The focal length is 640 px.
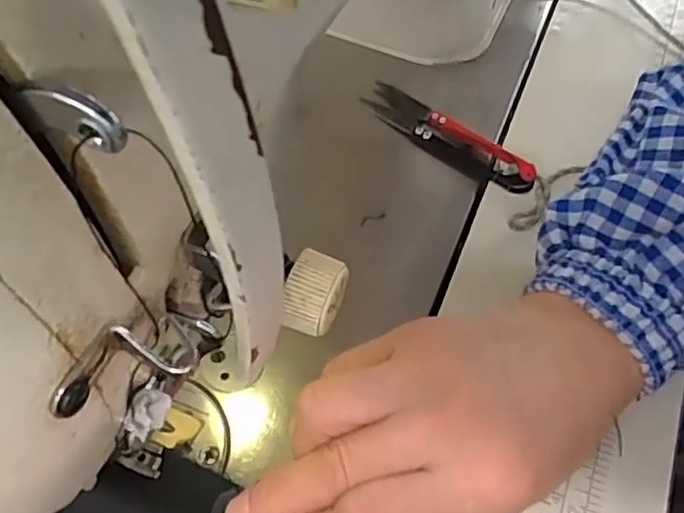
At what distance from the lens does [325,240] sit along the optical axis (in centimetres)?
49.8

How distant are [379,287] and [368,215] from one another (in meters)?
0.06

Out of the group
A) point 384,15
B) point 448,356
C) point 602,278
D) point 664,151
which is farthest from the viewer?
point 384,15

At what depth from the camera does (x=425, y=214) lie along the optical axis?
0.49m

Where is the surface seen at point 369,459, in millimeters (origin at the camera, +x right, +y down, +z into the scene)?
(9, 66, 209)

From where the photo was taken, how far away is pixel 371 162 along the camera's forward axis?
1.500ft

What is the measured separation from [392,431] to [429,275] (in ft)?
1.00

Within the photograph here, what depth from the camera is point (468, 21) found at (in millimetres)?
391

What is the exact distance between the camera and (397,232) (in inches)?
19.34

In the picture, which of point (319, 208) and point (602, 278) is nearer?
point (602, 278)

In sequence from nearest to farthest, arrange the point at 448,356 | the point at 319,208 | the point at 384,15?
the point at 448,356
the point at 384,15
the point at 319,208

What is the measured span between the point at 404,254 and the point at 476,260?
0.608ft

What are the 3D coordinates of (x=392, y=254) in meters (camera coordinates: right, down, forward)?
(0.040, -0.001, 0.497)

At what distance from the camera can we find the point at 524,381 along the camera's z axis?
0.715 ft

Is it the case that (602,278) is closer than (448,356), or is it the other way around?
(448,356)

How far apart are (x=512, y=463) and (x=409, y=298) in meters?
0.31

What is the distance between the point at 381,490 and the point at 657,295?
12.9 centimetres

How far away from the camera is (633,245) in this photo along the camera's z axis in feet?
0.83

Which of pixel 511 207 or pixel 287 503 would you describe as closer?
pixel 287 503

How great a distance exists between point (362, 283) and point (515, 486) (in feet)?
1.02

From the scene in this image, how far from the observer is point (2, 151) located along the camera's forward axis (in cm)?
8.5

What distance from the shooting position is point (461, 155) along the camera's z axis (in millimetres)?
341

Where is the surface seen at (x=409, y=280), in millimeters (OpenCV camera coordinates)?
(54, 19, 507)
